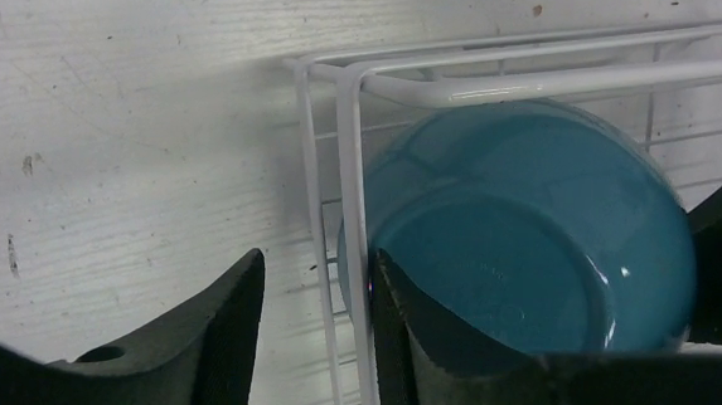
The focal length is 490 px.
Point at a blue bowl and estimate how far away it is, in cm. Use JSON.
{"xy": [521, 210], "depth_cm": 15.0}
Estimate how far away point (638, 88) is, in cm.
27.9
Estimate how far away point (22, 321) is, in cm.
22.1
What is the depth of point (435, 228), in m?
0.152
